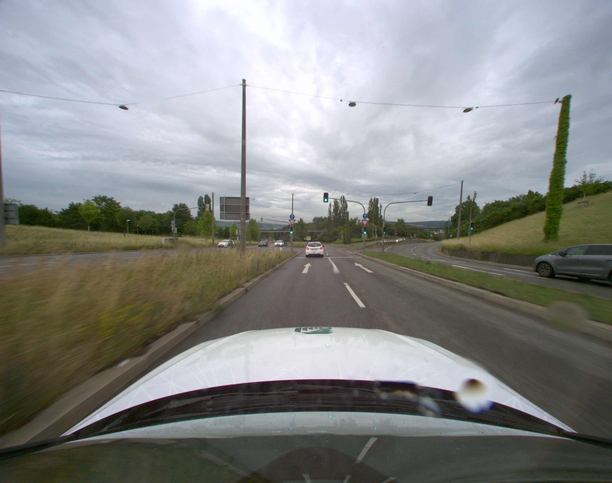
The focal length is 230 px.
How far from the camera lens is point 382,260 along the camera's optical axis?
15.3 metres

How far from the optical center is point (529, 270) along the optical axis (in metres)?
14.0

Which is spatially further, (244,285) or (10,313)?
(244,285)

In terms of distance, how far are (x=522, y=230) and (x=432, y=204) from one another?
9219 mm

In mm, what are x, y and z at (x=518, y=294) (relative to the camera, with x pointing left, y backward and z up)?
(-4968, -5459, -1272)

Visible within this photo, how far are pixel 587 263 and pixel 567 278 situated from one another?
1.57 meters

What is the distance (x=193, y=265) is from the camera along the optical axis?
8482 mm

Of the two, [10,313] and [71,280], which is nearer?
[10,313]

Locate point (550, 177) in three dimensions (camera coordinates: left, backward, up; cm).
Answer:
(-1729, -1648, 442)

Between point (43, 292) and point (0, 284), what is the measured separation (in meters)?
0.48

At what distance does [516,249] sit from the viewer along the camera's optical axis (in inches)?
684

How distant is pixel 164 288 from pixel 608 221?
28.6 meters

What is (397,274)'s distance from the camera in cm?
1027

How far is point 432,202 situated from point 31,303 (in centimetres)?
2833

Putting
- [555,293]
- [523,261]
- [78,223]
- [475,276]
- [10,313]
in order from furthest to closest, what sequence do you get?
[78,223] → [523,261] → [475,276] → [555,293] → [10,313]

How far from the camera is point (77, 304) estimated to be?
325cm

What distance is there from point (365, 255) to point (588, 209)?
2179 centimetres

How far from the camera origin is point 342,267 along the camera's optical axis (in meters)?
13.2

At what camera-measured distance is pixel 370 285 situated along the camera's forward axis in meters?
7.73

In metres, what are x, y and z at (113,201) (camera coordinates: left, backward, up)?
(59.98, -69.87, 11.69)

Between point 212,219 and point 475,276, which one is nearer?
point 475,276

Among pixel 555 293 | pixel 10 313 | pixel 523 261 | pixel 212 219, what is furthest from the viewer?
pixel 212 219

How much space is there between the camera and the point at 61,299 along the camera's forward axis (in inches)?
135
